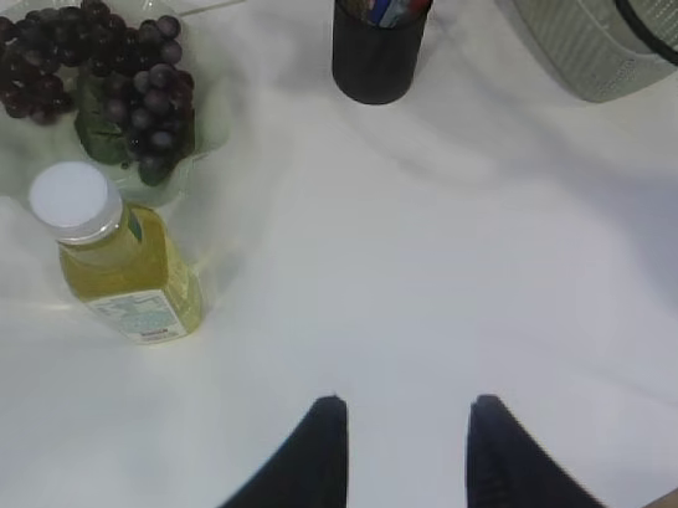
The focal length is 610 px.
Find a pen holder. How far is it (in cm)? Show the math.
Position in the image: (374, 61)
Edges: (333, 51), (418, 54)
Size in pixels = √((418 - 333)² + (54 - 51)²) = 85 px
Actual size ≈ 7.6 cm
Distance from the camera = focal length · actual size / size in pixels = 610 · 7.6 / 85 = 54.5 cm
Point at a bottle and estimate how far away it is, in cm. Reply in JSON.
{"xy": [122, 266], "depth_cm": 35.8}
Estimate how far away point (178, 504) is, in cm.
45.1
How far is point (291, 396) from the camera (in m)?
0.487
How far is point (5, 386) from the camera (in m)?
0.462
